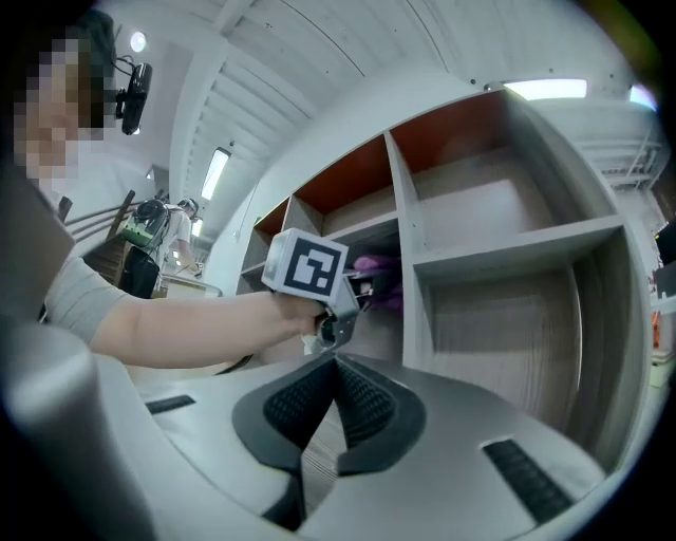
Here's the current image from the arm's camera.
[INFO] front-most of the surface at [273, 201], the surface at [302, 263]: The surface at [302, 263].
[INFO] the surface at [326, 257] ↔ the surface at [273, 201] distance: 107.4 centimeters.
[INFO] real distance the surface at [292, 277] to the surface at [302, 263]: 1.7 centimeters.
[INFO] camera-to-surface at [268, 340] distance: 18.7 centimeters.
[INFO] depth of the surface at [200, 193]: 225.1 centimeters.
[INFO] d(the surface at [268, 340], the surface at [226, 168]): 279.3 centimeters.
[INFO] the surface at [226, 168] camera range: 185.6 centimeters.
